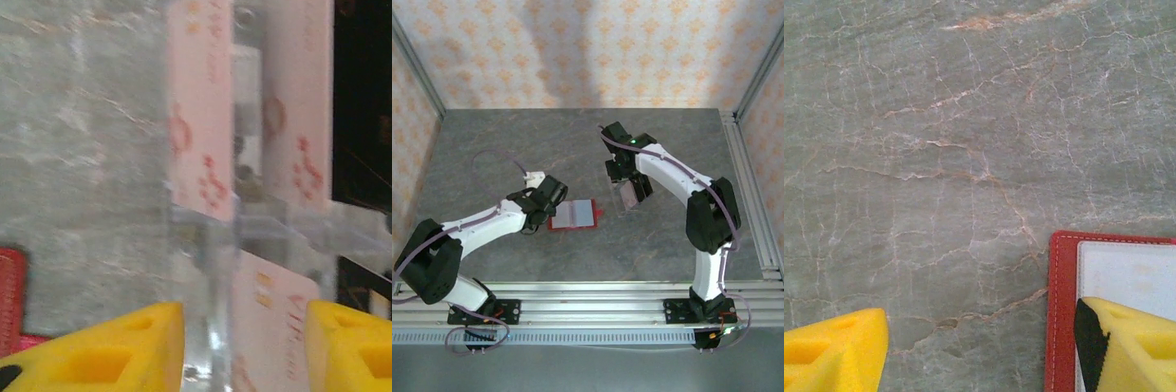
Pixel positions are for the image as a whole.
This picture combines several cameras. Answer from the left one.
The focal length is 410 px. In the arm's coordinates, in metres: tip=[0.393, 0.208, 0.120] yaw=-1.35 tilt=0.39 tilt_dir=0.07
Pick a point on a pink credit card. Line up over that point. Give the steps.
Pink credit card: at (270, 342)
Going straight down, the gripper lands at: (231, 226)
Gap right in the image ~ 0.010 m
Gap up in the image ~ -0.027 m
Image right, in the arm's axes = (cos(yaw), sin(yaw)) = (cos(-1.35), sin(-1.35)) = (0.219, -0.976)
Image up, in the arm's axes = (-sin(yaw), cos(yaw)) = (0.976, 0.219)
Move = gap right * image right + gap up * image up = 0.010 * (0.219, -0.976) + (-0.027) * (0.976, 0.219) = (-0.024, -0.016) m
New position = tip + move = (0.393, 0.208) + (-0.024, -0.016) = (0.369, 0.192) m
Length of the move = sqrt((-0.024)**2 + (-0.016)**2) = 0.029 m
Already lined up (within 0.02 m)? 0.029 >= 0.02, so no
